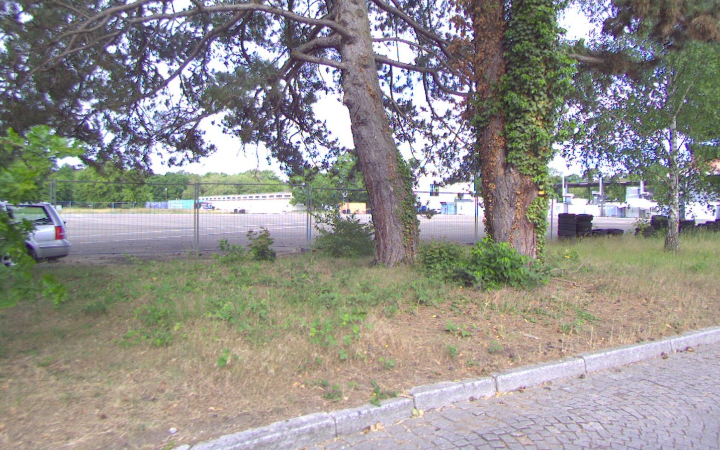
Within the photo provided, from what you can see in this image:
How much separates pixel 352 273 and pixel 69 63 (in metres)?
5.50

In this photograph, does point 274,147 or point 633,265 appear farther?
point 274,147

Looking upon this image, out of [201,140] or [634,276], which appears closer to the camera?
[634,276]

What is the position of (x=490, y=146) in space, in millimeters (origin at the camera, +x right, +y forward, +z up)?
(2054, 7820, 1191)

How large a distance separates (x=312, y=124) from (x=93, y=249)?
7.64 metres

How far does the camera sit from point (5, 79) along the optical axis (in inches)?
240

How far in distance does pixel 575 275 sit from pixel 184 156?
1081 cm

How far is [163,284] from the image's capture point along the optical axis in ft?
23.2

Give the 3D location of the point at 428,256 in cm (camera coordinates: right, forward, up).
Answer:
(109, 798, -49)

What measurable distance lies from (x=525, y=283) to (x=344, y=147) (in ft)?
32.5

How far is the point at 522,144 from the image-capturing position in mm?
7531

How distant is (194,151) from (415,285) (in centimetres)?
881

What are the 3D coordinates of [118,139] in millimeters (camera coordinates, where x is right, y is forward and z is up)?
(-6323, 12406, 2134)

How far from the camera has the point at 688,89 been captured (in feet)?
44.0

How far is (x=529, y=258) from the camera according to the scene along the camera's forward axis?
7.57m

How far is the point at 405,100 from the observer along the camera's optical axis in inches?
541

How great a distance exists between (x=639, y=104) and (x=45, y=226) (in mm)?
15768

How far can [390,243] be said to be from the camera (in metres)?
8.99

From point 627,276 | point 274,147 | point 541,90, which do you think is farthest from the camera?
point 274,147

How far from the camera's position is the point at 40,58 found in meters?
7.03

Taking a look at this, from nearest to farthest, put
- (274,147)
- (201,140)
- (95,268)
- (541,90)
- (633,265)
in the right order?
(541,90) → (95,268) → (633,265) → (201,140) → (274,147)

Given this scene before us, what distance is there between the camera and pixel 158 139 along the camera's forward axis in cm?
1272

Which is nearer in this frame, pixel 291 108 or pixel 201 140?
pixel 201 140
